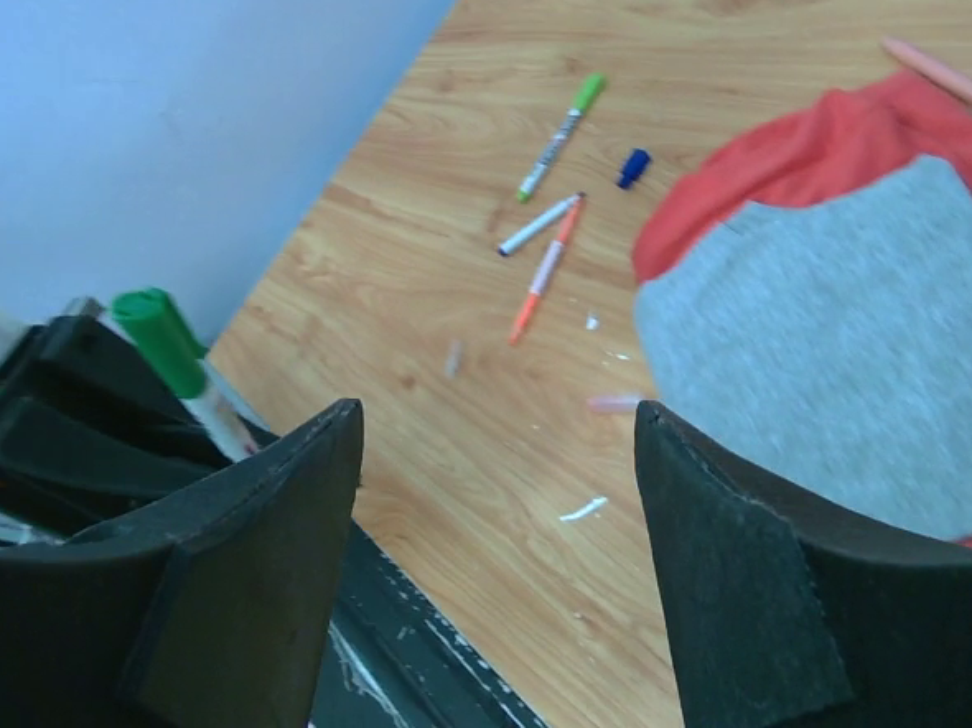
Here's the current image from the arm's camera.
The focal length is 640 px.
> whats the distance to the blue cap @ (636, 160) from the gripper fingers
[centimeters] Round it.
41
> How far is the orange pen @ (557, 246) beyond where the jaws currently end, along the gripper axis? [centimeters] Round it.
30
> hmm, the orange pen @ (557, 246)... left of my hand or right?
right
